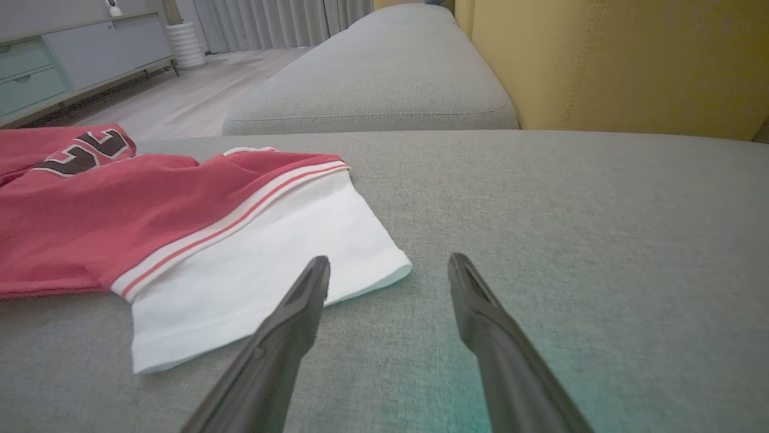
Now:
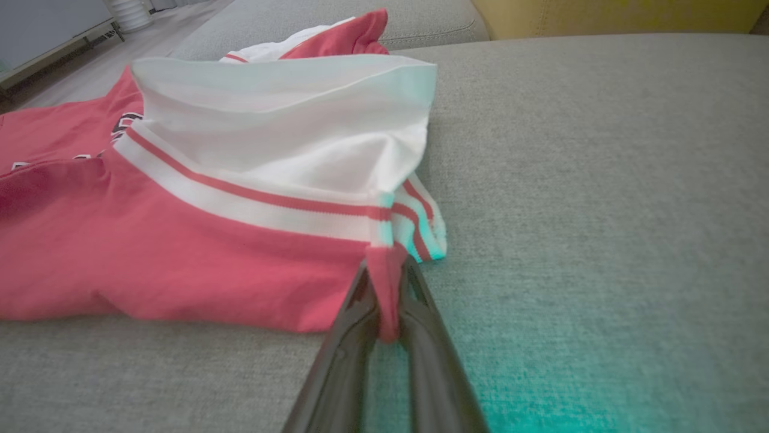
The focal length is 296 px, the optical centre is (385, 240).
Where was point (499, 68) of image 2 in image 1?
[534, 162]
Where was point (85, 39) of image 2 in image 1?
[145, 71]
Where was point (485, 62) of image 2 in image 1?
[522, 155]
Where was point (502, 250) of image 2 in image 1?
[542, 323]
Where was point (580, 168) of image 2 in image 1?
[603, 261]
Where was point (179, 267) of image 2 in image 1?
hidden
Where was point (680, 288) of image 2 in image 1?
[682, 369]
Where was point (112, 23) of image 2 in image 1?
[170, 60]
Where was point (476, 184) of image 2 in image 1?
[520, 266]
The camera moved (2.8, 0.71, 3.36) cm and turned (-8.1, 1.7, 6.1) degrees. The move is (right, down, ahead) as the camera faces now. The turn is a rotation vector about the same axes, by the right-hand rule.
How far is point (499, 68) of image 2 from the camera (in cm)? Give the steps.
Same point in image 1: (534, 162)
Lens distortion: small
Without the rotation = (534, 162) rotated by (8.1, -1.7, -6.1) degrees = (519, 101)
Disparity in y = 101 - 68 = 33 px
Pixels from centre = 101 - 240 = -139 px
Depth = (focal length * move down - pixels from centre * move ahead) / disparity = (296 * 0.71 - (-139) * 3.36) / 33 = (210.16 - (-467.04)) / 33 = 677.2 / 33 = 20.5 cm
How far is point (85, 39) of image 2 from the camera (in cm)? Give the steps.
Same point in image 1: (145, 71)
Lens distortion: too large to triangulate
Estimated depth ~ 201.8 cm
